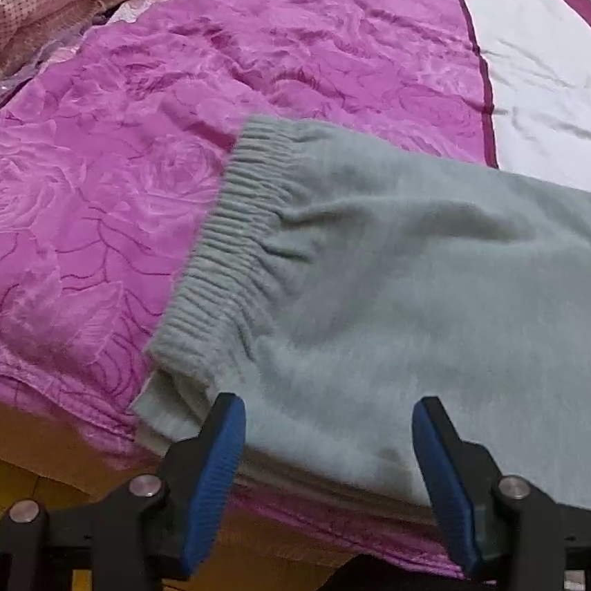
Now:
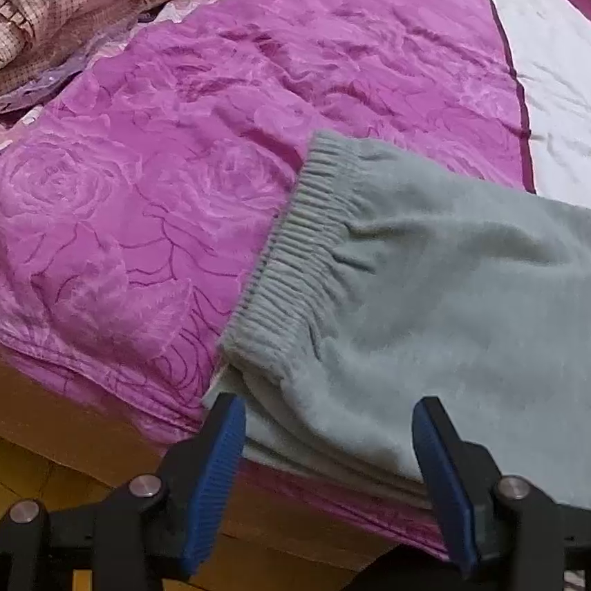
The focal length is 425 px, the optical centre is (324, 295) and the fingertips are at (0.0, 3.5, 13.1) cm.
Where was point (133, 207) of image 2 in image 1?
[72, 211]
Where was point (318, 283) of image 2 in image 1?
[248, 279]
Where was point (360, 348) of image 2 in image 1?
[298, 346]
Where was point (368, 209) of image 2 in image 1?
[302, 194]
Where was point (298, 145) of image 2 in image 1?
[237, 134]
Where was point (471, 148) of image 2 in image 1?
[427, 127]
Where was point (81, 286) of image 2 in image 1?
[22, 295]
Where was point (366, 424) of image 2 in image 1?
[304, 429]
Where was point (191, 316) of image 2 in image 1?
[122, 320]
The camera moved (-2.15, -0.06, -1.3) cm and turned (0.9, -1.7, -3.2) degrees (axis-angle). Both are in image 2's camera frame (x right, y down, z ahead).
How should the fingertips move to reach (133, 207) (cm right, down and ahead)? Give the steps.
Match in image 1: (72, 211)
Lens distortion: too large to triangulate
Depth by eye ≈ 21.7 cm
Right of the camera ≈ -10.7 cm
Down from the camera ≈ -4.9 cm
Offset = (right, down, depth) − fingertips = (-10.7, -4.9, 21.7) − (0.0, 3.5, 13.1) = (-10.7, -8.4, 8.6) cm
If I closed now, would that point be between the fingertips? no
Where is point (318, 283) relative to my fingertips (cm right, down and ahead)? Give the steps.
Match in image 1: (248, 279)
Lens distortion: small
Without the rotation = (248, 279) rotated by (-0.9, 1.7, 3.2) degrees = (262, 282)
Shift in x = 262 − 318 = -56 px
Pixels from centre = 262 − 324 = -62 px
Depth = (focal length × move right − pixels from centre × move ahead) ÷ shift = (425 × (-2.15) − (-62) × (-1.3)) ÷ (-56) = (-913.75 − 80.6) ÷ (-56) = -994.35 ÷ (-56) = 17.8 cm
Right of the camera = (x − centre x) × depth ÷ focal length = (318 − 324) × 17.8 ÷ 425 = -0.3 cm
Down from the camera = (y − centre y) × depth ÷ focal length = (283 − 295) × 17.8 ÷ 425 = -0.5 cm
Offset = (right, down, depth) − fingertips = (-0.3, -0.5, 17.8) − (0.0, 3.5, 13.1) = (-0.3, -4.0, 4.7) cm
If I closed now, would that point be between the fingertips? no
